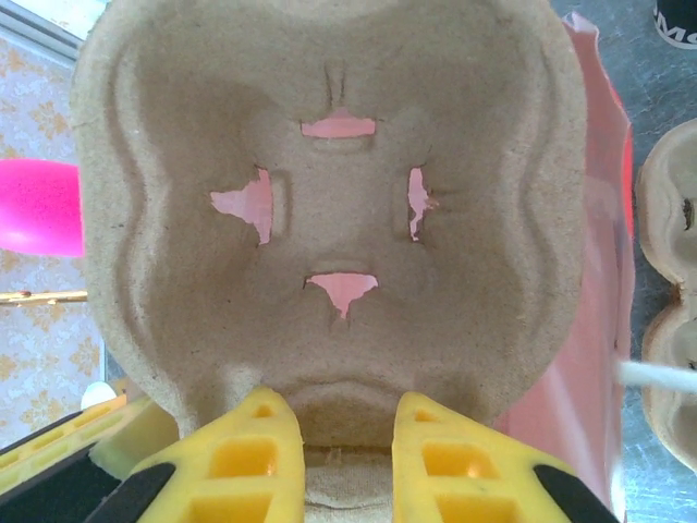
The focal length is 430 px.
the surface at column 211, row 451 depth (from camera): 2.6 in
the surface at column 524, row 242 depth (from camera): 3.6 in
the surface at column 255, row 289 depth (from camera): 4.8 in
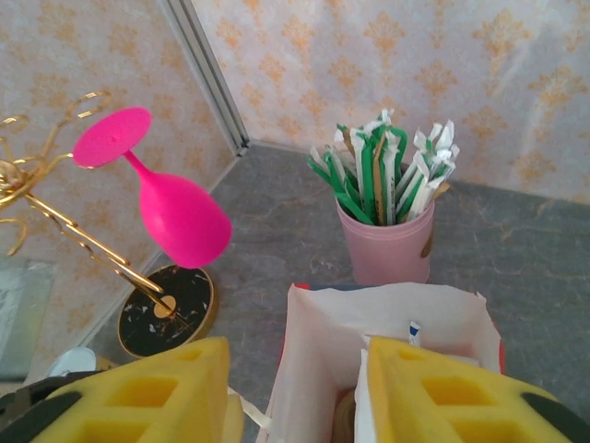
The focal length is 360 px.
the surface at column 423, row 128 depth (from camera): 22.3 in
the surface at column 124, row 303 depth (from camera): 22.1 in
the surface at column 15, row 185 depth (from camera): 13.0 in
